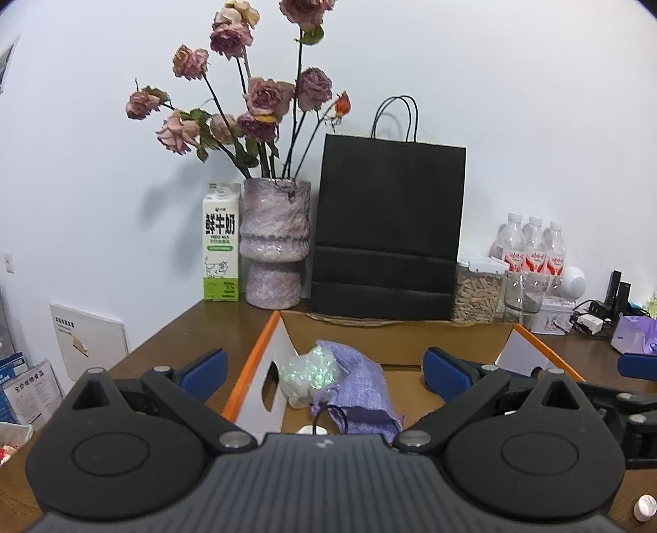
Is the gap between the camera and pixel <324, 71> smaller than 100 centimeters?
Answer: yes
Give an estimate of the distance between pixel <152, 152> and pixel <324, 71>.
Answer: 46.2 centimeters
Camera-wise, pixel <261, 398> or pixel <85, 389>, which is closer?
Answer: pixel <85, 389>
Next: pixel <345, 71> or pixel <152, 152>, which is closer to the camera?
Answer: pixel <345, 71>
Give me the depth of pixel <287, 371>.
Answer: 29.4 centimeters
